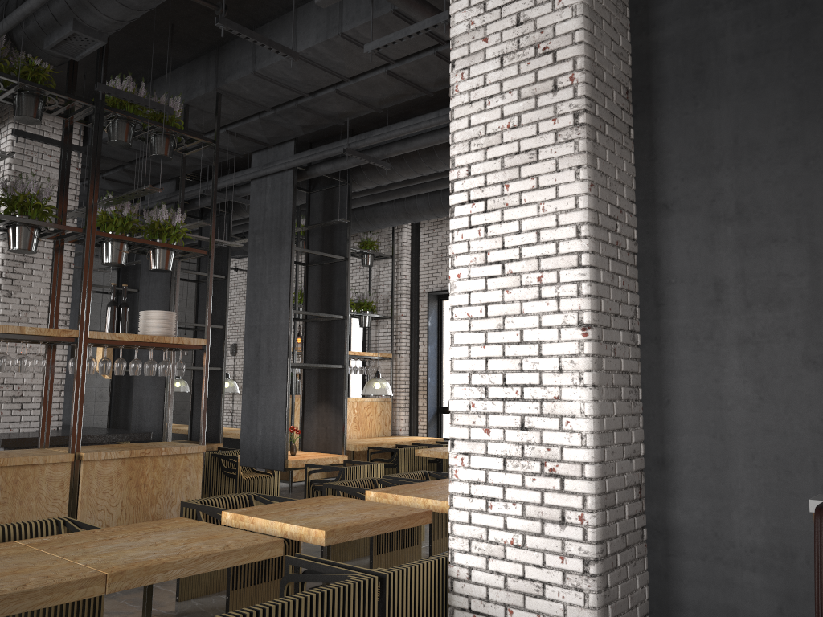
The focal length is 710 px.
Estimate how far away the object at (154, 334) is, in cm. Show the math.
Edges: (138, 334), (175, 335)
True size ≈ 35.5 cm
Size in the image = √((175 − 138)² + (335 − 334)²) = 37 px
Depth = focal length × true size ÷ size in the image = 710 × 35.5 ÷ 37 = 681.2 cm
